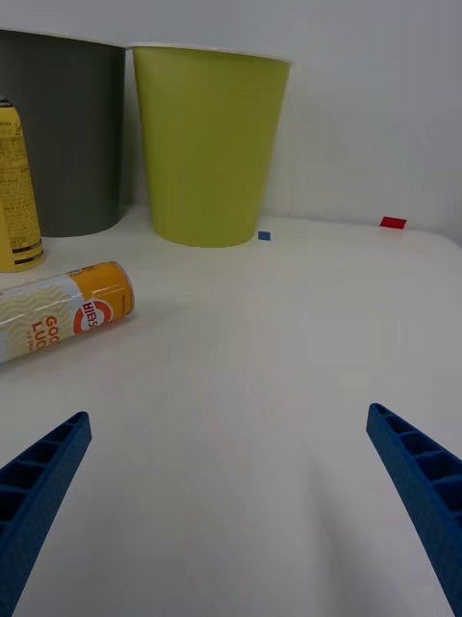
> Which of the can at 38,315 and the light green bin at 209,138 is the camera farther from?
light green bin
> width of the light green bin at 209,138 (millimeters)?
164
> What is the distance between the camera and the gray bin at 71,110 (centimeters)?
42.7
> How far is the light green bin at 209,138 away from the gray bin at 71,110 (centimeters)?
15.9
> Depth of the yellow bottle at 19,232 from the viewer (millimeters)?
397
